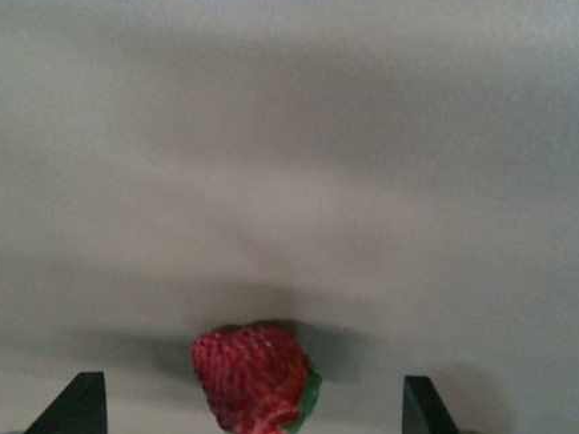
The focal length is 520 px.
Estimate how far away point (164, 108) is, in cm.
13.4
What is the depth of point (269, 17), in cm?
12.6
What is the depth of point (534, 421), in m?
0.176
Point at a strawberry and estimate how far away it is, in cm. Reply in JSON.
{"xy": [254, 381], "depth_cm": 14.1}
